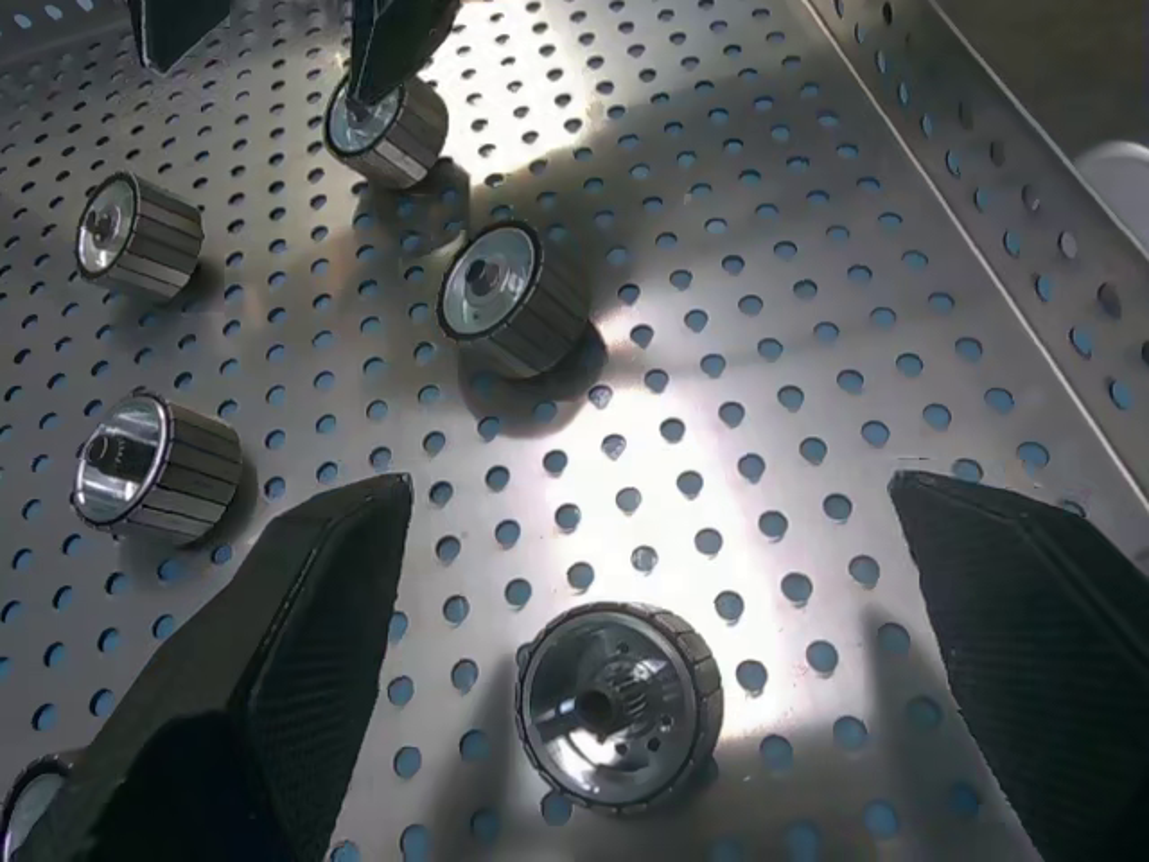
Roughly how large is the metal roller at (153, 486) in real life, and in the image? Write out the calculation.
Real size ≈ 3.2 cm
Edge pixels: (141, 533), (176, 405)
Apparent size = √((176 − 141)² + (533 − 405)²) = 133 px
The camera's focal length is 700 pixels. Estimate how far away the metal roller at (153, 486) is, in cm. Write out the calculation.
Depth = focal length × real size / apparent size = 700 × 3.2 / 133 = 16.8 cm
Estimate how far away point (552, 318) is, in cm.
16.6
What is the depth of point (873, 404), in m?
0.16
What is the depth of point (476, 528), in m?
0.17
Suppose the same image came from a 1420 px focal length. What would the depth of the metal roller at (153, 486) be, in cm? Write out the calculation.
Depth = focal length × real size / apparent size = 1420 × 3.2 / 133 = 34.2 cm
